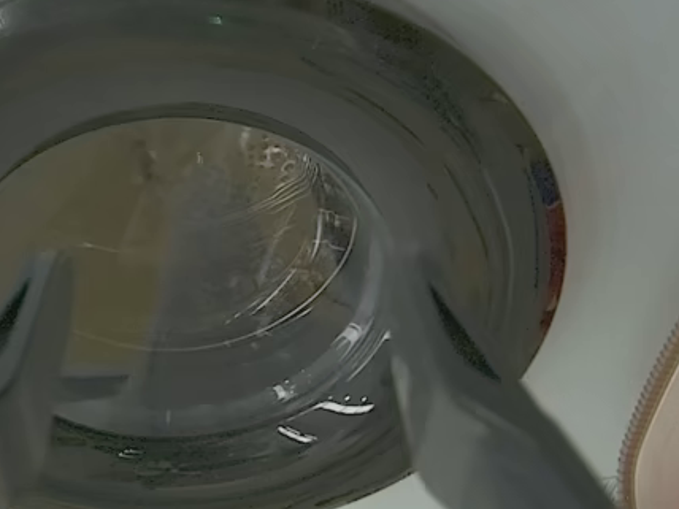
### Can you see whether the point at (x=611, y=264) or the point at (x=521, y=8) is farther from the camera?
The point at (x=611, y=264).

### Please give distance of the point at (x=135, y=397) from the point at (x=218, y=508). Report lengths in inches. A rough figure will do. Spell it out.
Five inches.

### How far back from the lens is the point at (x=218, y=508) in inches? A rough figure will do. Spell it out.
Twenty-five inches.

### How far is the point at (x=633, y=313) from where the picture was taken in inches? A rough figure will do. Spell it out.
Twenty-five inches.

### Distance of the point at (x=541, y=7) from the lens in inches? A rough figure will do. Spell it out.
Eighteen inches.

### What distance is the point at (x=333, y=371) from the camera at in inches? A rough figure will do. Spell it out.
Twenty-five inches.

### How far from the point at (x=611, y=264) is the point at (x=521, y=8) in inches? A rough figure will do. Spell it out.
Nine inches.

